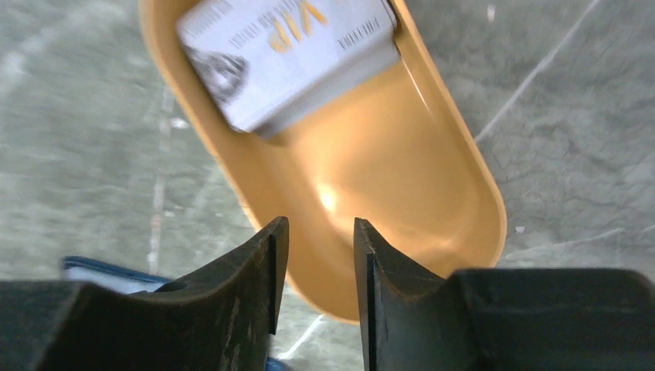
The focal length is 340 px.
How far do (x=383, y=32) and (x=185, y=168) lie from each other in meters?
0.142

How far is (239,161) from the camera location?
0.164 meters

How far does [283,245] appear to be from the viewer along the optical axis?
137 millimetres

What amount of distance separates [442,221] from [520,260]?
0.156 ft

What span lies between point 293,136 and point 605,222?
0.166 m

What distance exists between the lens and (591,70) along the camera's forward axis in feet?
0.498

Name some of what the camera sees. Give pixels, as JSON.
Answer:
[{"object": "orange oval tray", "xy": [479, 178]}]

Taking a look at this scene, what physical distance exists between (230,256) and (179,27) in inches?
4.60

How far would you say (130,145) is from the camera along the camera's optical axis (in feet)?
0.694

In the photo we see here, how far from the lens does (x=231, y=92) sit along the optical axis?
0.515ft

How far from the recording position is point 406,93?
16.6 cm

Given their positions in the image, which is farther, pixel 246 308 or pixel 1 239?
pixel 1 239

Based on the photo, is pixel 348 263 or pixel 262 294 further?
pixel 348 263

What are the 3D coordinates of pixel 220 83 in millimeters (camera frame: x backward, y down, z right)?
(-157, -47, -53)

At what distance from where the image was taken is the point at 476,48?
0.159 meters

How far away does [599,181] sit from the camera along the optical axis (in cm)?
16.2

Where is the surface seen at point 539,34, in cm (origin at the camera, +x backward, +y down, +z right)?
(-15.3, -6.9, 9.5)
